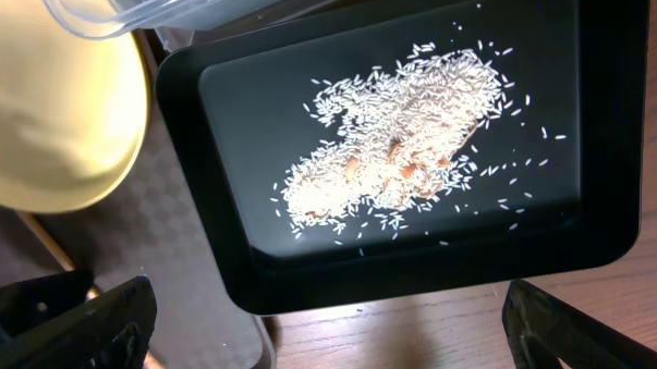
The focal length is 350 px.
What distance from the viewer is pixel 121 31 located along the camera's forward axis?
14.0cm

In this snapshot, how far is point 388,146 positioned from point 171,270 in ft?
0.67

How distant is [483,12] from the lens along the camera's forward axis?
0.710ft

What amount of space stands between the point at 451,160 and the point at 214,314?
0.23 metres

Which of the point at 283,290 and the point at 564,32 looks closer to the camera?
the point at 564,32

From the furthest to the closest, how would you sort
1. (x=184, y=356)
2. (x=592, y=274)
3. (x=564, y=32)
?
1. (x=184, y=356)
2. (x=592, y=274)
3. (x=564, y=32)

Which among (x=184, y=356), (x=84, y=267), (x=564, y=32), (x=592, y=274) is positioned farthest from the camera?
(x=184, y=356)

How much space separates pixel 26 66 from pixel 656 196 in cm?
45.6

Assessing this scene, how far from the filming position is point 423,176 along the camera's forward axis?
0.25m

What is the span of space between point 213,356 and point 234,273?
11.4 cm

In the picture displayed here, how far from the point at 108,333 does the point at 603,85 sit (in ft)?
0.90

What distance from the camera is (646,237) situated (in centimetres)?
26.1

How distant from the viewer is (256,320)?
0.30 metres

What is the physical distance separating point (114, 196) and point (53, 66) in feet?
0.33

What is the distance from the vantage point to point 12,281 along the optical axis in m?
0.31

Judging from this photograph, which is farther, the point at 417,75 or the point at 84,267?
the point at 84,267

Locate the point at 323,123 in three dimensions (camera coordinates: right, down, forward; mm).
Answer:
(-4, -42, 245)

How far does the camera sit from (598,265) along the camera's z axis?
0.23 m

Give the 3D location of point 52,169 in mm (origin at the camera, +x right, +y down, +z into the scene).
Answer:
(-215, -12, 271)

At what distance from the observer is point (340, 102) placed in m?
0.24

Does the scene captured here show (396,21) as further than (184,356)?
No

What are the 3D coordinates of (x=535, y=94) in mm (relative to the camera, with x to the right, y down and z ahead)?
(135, -59, 230)

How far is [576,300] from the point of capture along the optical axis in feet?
0.93
